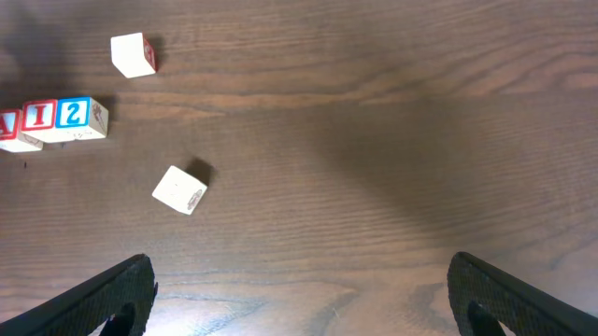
Tell me which way, left or right, the TCP should go for the cream cube located at (17, 143). Tell me briefly. Confirmed: left.
What forward distance along the tool axis separates the fingertips from the cream cube located at (17, 143), in centimetres? A rough figure will do. Tell me briefly. About 19 cm, forward only.
